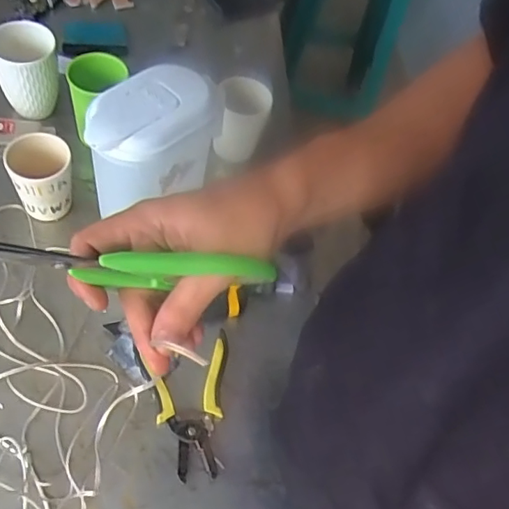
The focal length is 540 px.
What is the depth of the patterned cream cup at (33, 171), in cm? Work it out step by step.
Endpoints: (39, 132), (39, 221)
Physical size ≈ 10.7 cm
Size in the image = 221 − 132 = 89 px
Distance from the camera = focal length × physical size ÷ size in the image = 540 × 10.7 ÷ 89 = 64.9 cm
